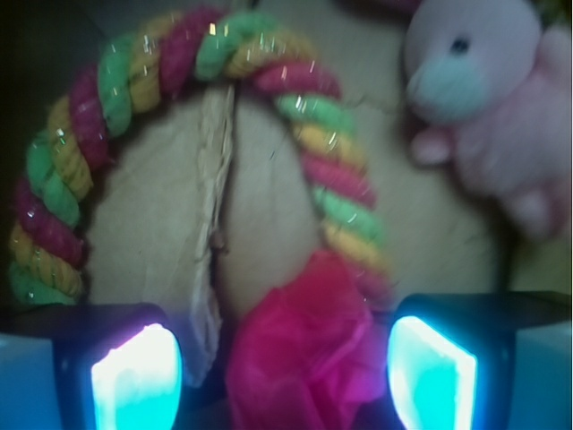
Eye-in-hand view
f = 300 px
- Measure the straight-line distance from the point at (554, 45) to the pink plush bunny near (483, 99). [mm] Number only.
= 22
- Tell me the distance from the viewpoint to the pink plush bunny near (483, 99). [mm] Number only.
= 70
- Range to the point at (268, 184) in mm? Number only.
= 94
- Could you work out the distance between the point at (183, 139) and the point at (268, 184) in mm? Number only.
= 30
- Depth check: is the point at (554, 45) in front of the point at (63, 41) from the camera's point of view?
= yes
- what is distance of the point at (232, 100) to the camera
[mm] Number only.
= 88
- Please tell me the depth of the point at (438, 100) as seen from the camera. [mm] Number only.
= 75
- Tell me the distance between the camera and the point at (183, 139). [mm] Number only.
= 90
